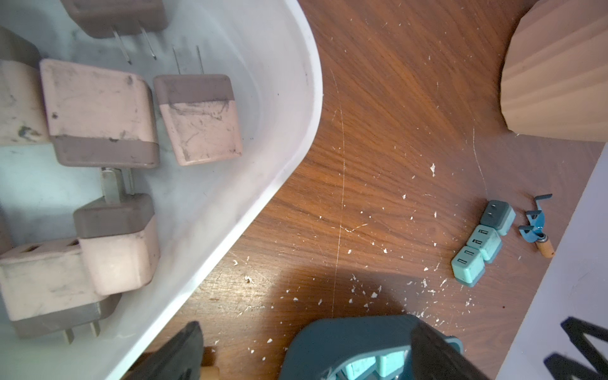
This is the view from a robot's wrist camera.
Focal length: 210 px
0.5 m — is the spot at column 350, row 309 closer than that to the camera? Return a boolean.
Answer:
true
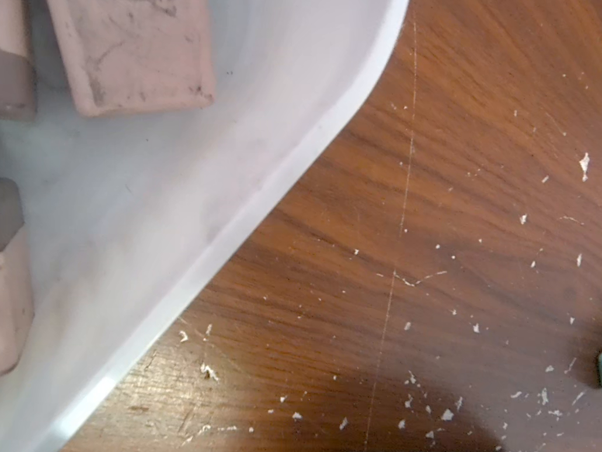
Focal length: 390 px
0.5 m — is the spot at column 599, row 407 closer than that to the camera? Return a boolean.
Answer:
true
